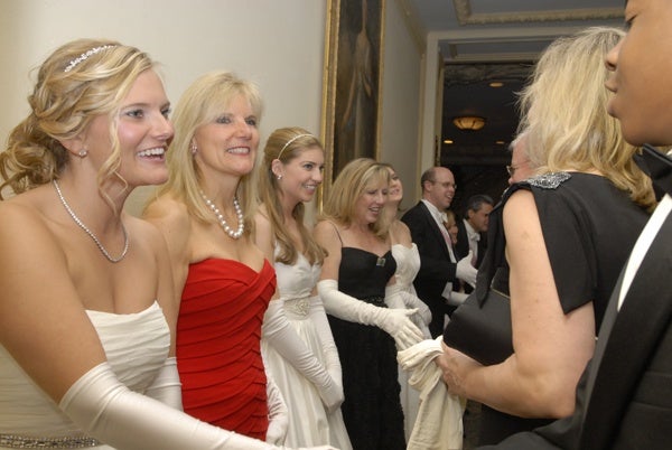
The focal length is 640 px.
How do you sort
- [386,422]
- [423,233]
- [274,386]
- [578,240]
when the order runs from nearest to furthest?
[578,240], [274,386], [386,422], [423,233]

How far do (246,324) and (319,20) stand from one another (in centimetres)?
281

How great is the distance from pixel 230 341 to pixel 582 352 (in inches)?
49.2

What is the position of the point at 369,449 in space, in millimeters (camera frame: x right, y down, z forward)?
(176, 1198, 3414)

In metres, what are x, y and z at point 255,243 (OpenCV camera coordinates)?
(-0.35, 0.08, 2.79)

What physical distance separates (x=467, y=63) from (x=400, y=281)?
6.22m

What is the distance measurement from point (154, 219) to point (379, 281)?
6.87 feet

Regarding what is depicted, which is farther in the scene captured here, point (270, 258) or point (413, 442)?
point (270, 258)

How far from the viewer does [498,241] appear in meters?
1.49

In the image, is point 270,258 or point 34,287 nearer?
point 34,287

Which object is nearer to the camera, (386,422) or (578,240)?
(578,240)

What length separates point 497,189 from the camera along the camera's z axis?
19.2m

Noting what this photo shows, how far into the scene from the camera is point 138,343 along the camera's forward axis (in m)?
1.58

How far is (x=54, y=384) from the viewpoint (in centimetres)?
135

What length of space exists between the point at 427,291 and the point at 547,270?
418cm

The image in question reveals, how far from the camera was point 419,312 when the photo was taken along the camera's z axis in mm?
4414

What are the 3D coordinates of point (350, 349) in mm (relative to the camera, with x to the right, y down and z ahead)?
(80, 714, 3662)

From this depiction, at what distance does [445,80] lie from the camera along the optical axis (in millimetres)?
10289

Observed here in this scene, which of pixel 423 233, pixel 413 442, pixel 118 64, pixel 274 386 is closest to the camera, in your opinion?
pixel 118 64

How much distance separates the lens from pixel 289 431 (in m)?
2.68

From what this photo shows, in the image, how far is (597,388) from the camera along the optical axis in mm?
805

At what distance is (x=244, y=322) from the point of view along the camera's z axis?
2.24 m

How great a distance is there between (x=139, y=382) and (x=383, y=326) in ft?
6.61
